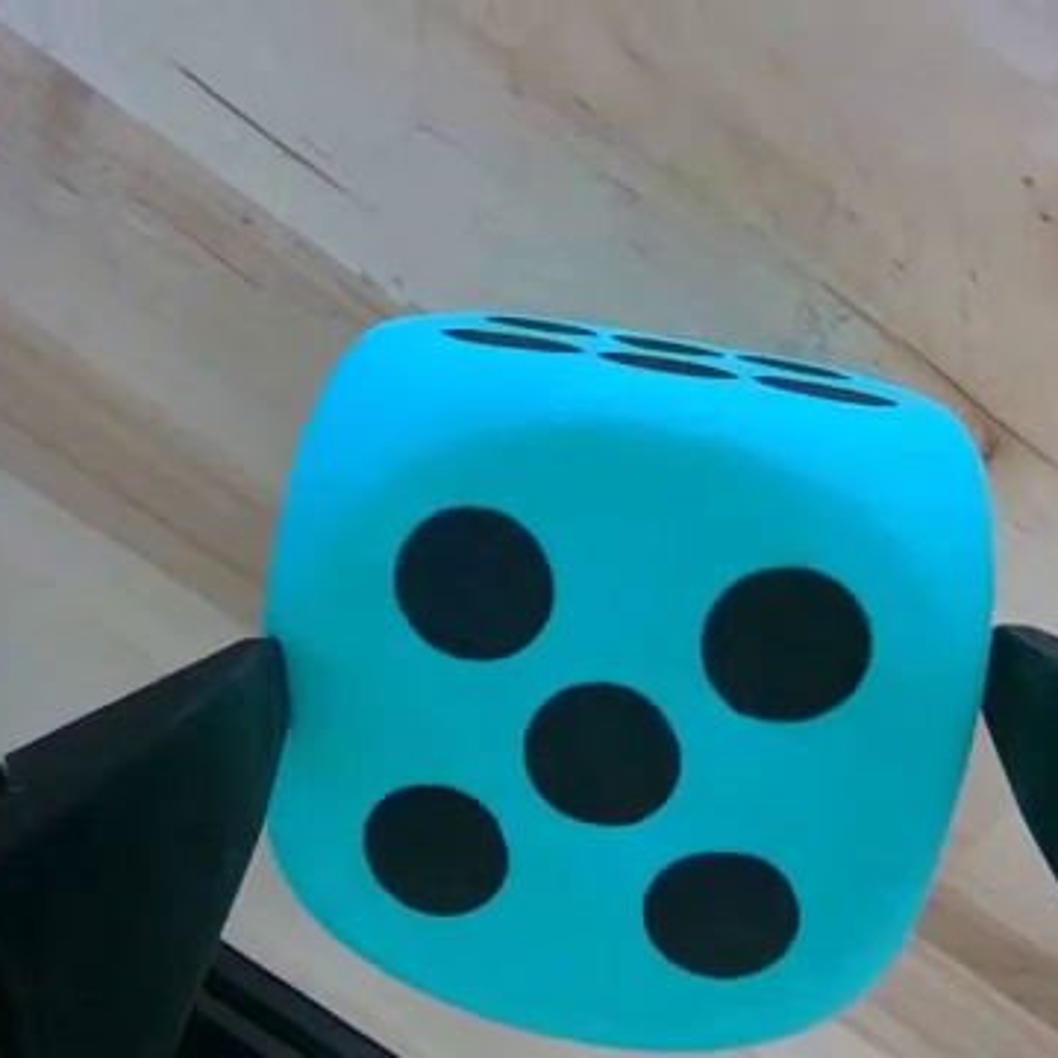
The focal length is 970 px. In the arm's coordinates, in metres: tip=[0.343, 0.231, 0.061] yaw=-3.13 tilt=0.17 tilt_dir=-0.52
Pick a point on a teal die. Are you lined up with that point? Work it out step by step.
Teal die: at (633, 768)
Spot straight below the gripper: (663, 688)
Error right in the picture ≈ -0.003 m
Error up in the picture ≈ -0.008 m
Picture right, in the arm's axes = (cos(yaw), sin(yaw)) = (cos(-3.13), sin(-3.13)) = (-1.000, -0.012)
Picture up, in the arm's axes = (-sin(yaw), cos(yaw)) = (0.012, -1.000)
Move = error right × picture right + error up × picture up = -0.003 × (-1.000, -0.012) + (-0.008) × (0.012, -1.000) = (0.003, 0.008) m
Target = tip + move = (0.343, 0.231) + (0.003, 0.008) = (0.346, 0.239) m
Distance to move = √(0.003² + 0.008²) = 0.009 m
Lined up (within 0.02 m)? 0.009 < 0.02, so yes
